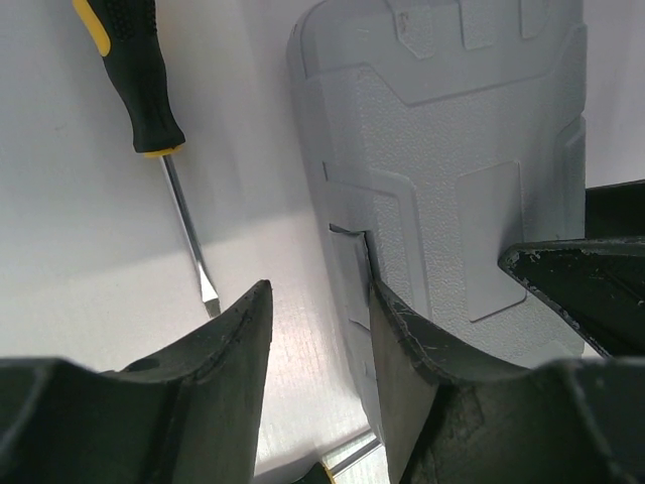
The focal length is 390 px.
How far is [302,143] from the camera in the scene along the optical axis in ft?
0.557

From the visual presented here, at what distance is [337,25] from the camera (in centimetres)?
12.1

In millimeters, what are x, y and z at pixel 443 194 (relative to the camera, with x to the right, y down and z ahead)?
(44, -18, 146)

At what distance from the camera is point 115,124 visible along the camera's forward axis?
14.6cm

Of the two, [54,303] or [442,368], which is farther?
[54,303]

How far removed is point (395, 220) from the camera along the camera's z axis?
142 millimetres

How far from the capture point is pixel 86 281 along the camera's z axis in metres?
0.155

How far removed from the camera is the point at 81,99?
0.460 feet

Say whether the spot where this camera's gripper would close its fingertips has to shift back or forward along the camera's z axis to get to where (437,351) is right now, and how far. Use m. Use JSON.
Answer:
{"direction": "back", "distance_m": 0.067}

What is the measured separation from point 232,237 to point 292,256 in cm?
2.9

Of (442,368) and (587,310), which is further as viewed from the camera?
(587,310)

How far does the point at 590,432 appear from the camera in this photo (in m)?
0.031

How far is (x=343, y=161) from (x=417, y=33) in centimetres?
4.8

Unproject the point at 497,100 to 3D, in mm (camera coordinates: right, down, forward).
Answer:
(63, -52, 144)

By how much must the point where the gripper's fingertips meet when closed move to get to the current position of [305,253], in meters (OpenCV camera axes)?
(-0.007, -0.013, 0.036)

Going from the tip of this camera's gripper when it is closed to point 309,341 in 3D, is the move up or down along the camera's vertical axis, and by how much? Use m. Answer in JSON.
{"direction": "down", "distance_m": 0.031}

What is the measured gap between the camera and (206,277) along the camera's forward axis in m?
0.171

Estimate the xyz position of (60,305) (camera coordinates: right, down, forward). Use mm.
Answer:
(-105, 25, 154)

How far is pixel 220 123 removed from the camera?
6.24 inches

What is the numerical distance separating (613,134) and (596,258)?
0.473 ft

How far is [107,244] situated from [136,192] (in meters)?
0.024

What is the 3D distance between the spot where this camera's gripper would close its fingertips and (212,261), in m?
0.053

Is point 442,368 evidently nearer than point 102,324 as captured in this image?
Yes

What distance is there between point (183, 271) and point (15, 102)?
8.4cm

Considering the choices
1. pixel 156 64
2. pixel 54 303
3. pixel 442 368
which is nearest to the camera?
pixel 442 368

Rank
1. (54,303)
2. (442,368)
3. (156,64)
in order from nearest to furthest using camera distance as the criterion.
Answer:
(442,368) → (156,64) → (54,303)

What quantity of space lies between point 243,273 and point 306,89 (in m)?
0.085
